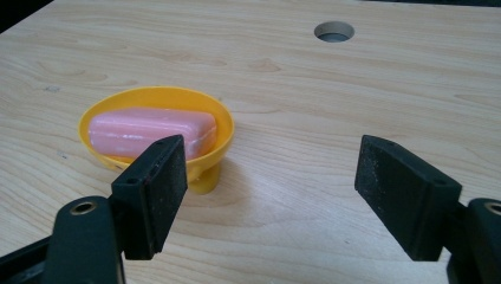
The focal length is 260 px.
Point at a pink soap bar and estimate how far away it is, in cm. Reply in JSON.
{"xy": [125, 129], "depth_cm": 16.8}
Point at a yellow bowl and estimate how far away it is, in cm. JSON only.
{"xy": [176, 97], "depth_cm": 21.5}
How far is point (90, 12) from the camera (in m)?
0.449
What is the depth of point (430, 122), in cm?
22.9
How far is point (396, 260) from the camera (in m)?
0.167
